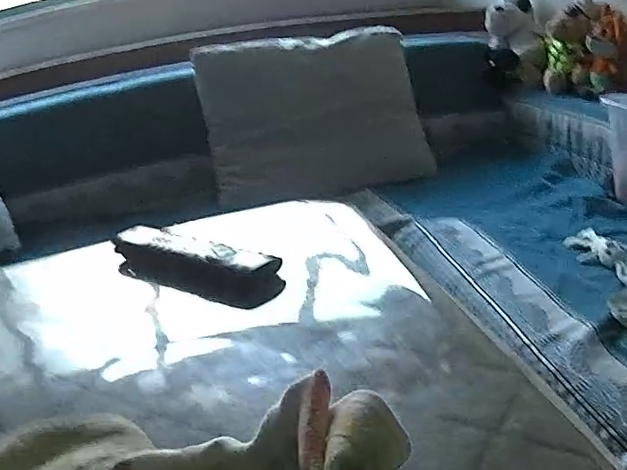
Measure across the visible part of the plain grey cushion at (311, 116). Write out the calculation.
True span ≈ 58.5 cm
Opposite edges: (207, 130), (416, 103)
Span in the image = √((416 − 207)² + (130 − 103)²) = 211 px
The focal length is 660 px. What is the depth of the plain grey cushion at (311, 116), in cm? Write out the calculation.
Depth = focal length × true span / span in the image = 660 × 58.5 / 211 = 183.0 cm
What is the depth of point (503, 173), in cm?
167.1
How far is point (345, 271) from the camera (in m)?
0.445
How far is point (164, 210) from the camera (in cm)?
174.7
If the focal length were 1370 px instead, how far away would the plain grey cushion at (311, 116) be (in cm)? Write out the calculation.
Depth = focal length × true span / span in the image = 1370 × 58.5 / 211 = 379.8 cm
